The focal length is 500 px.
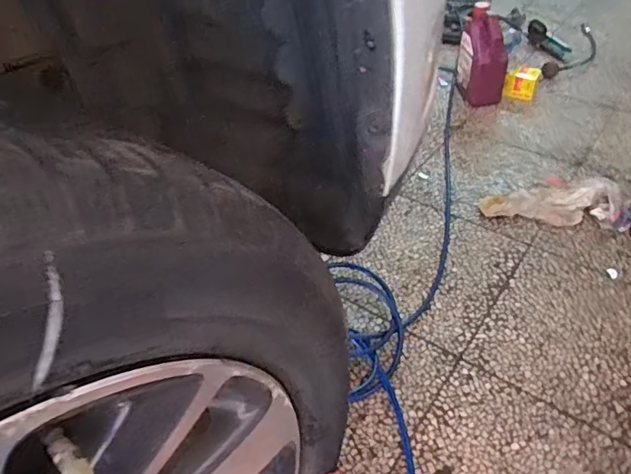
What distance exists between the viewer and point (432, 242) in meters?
1.198

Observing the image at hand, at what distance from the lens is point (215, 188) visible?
277mm

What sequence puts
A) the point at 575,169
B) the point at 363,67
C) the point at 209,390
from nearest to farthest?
the point at 209,390, the point at 363,67, the point at 575,169

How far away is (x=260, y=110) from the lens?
0.503 meters

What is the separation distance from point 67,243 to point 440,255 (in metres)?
1.045

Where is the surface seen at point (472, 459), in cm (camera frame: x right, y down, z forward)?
(26.8, 38.1, 82.0)

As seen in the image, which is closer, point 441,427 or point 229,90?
point 229,90

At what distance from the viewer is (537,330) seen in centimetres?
99.2

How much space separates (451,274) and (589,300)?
0.298 metres

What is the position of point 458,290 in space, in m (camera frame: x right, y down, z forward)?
(0.319, 0.119, 1.089)

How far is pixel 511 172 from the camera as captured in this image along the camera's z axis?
1.363 metres

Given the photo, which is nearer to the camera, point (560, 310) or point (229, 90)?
point (229, 90)

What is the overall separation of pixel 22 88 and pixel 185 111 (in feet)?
0.514

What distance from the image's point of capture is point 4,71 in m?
0.509

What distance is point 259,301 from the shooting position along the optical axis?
31.9 centimetres

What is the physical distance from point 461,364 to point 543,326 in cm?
20.2

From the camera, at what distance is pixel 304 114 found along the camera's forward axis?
0.480m

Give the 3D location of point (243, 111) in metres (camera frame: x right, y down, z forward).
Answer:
(-0.071, -0.126, 0.511)

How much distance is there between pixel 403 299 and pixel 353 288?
112 millimetres

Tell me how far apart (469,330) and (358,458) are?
0.352 metres

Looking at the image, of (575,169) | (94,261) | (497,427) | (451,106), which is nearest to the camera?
(94,261)

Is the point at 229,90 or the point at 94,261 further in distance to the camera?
the point at 229,90

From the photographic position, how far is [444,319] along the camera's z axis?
40.77 inches
